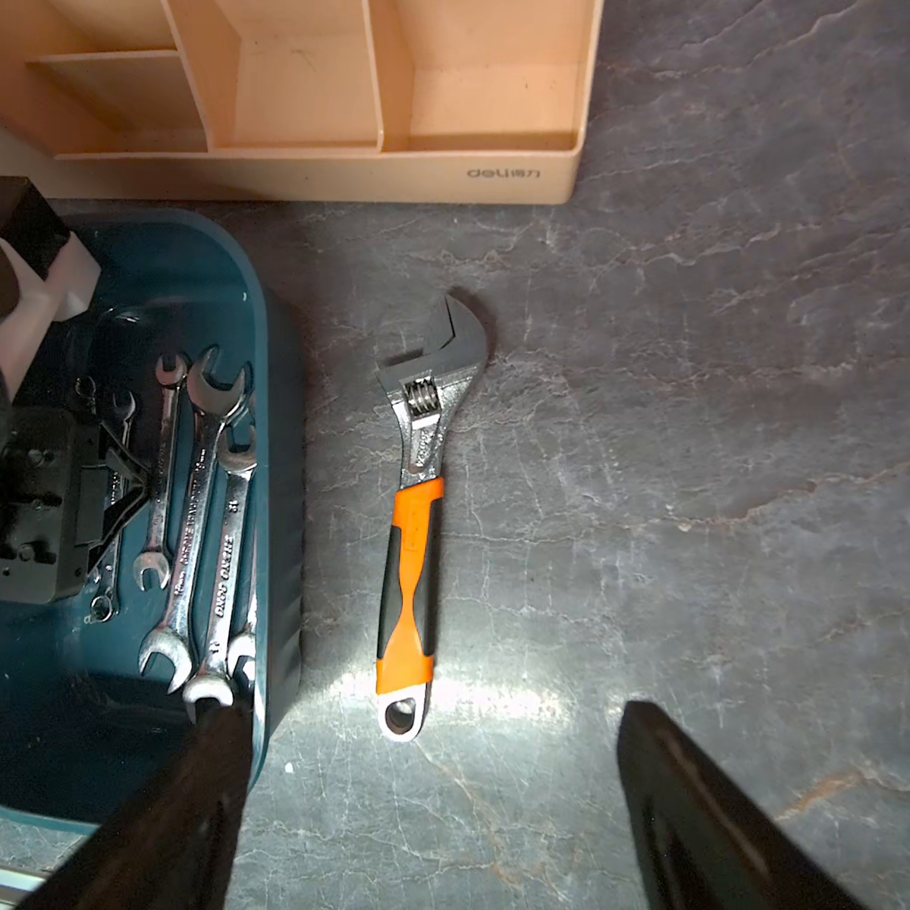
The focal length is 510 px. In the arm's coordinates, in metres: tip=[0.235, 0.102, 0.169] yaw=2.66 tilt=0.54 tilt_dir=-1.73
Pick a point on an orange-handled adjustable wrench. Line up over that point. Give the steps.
Orange-handled adjustable wrench: at (411, 544)
Spot straight below the gripper: (492, 573)
Offset right in the picture ~ -0.039 m
Offset up in the picture ~ 0.014 m
Picture right, in the arm's axes = (cos(yaw), sin(yaw)) = (cos(2.66), sin(2.66)) = (-0.886, 0.463)
Picture up, in the arm's axes = (-sin(yaw), cos(yaw)) = (-0.463, -0.886)
Move = offset right * picture right + offset up * picture up = -0.039 * (-0.886, 0.463) + 0.014 * (-0.463, -0.886) = (0.028, -0.030) m
New position = tip + move = (0.235, 0.102) + (0.028, -0.030) = (0.263, 0.072) m
Distance to move = sqrt(0.028**2 + (-0.030)**2) = 0.041 m
Lined up before moving (within 0.02 m)? 0.041 >= 0.02, so no
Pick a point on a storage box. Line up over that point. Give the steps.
Storage box: at (23, 708)
Spot straight below the gripper: (492, 573)
Offset right in the picture ~ -0.239 m
Offset up in the picture ~ -0.069 m
Picture right, in the arm's axes = (cos(yaw), sin(yaw)) = (cos(2.66), sin(2.66)) = (-0.886, 0.463)
Picture up, in the arm's axes = (-sin(yaw), cos(yaw)) = (-0.463, -0.886)
Move = offset right * picture right + offset up * picture up = -0.239 * (-0.886, 0.463) + (-0.069) * (-0.463, -0.886) = (0.244, -0.050) m
New position = tip + move = (0.235, 0.102) + (0.244, -0.050) = (0.479, 0.052) m
Distance to move = sqrt(0.244**2 + (-0.050)**2) = 0.249 m
Lined up before moving (within 0.02 m)? 0.249 >= 0.02, so no
